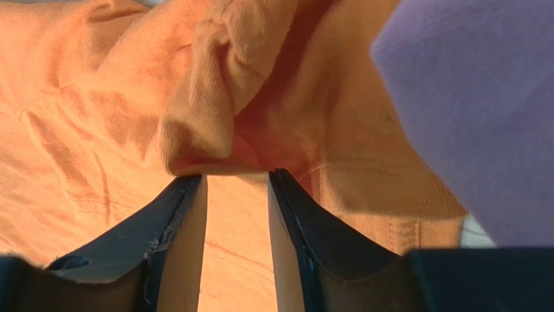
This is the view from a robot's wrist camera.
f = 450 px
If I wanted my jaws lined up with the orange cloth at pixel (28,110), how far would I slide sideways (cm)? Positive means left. +11.1
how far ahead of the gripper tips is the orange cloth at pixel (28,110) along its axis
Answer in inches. 2.9
